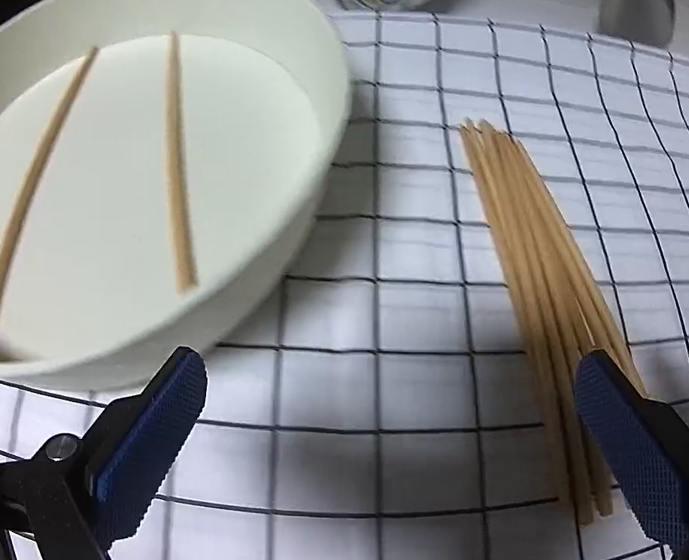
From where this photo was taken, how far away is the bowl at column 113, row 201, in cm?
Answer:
22.6 cm
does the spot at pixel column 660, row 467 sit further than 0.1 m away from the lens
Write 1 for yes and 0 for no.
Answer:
0
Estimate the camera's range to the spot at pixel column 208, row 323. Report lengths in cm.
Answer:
17.0 cm
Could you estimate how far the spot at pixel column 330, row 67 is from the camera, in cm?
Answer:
21.8 cm
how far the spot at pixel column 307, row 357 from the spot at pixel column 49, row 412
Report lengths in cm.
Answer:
13.9 cm
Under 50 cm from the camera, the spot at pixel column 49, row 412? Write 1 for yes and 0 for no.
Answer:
1
